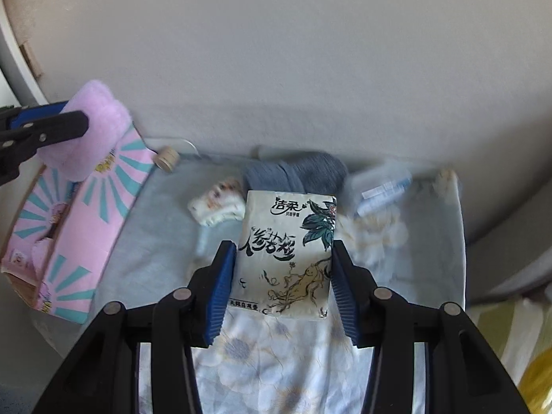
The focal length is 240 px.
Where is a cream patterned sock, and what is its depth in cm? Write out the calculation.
Pixel: (216, 203)
Edges: (212, 186), (220, 222)
Apparent span = sqrt((220 - 212)^2 + (222 - 186)^2) = 37 px
Physical span ≈ 4.7 cm
Distance from the camera = focal length * physical span / apparent span = 240 * 4.7 / 37 = 30.5 cm
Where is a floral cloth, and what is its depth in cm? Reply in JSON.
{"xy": [279, 369], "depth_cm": 19.6}
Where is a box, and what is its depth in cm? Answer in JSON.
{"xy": [77, 216], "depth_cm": 23.5}
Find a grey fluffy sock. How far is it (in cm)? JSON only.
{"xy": [296, 168], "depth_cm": 27.8}
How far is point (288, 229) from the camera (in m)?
0.112
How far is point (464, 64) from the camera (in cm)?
17.4
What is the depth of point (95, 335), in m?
0.048
